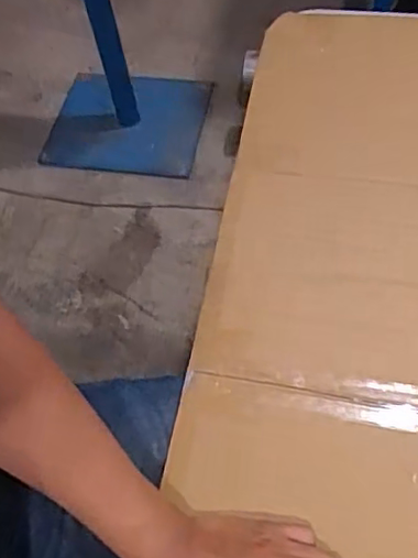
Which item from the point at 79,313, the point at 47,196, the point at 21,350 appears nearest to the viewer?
the point at 21,350

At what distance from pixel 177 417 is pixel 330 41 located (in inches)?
22.04

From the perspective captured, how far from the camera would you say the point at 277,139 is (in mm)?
805

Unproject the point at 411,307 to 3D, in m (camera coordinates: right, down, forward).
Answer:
(0.218, 0.028, 0.691)

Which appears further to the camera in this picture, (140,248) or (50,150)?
(50,150)

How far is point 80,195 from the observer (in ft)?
5.646

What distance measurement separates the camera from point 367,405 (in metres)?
0.630

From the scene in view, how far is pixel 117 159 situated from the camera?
5.712ft

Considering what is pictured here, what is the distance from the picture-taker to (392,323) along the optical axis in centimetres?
68.6

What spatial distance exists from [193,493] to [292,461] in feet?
0.320

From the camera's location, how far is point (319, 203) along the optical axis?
2.486ft

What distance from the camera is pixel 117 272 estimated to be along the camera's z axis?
5.221 feet

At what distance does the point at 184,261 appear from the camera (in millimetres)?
1578

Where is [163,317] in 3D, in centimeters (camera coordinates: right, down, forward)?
(-10.6, 8.3, 148.5)

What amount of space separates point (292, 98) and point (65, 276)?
0.963m

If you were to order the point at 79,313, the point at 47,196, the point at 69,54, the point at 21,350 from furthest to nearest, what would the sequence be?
the point at 69,54 > the point at 47,196 > the point at 79,313 > the point at 21,350

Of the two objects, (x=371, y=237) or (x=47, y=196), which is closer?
(x=371, y=237)

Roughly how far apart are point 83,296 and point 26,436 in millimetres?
1098

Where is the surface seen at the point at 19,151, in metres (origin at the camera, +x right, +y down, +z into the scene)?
(-0.551, -0.371, 1.791)

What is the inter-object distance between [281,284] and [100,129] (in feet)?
3.988

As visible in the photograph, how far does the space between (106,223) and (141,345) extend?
1.162 feet

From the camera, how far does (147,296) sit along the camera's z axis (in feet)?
5.004
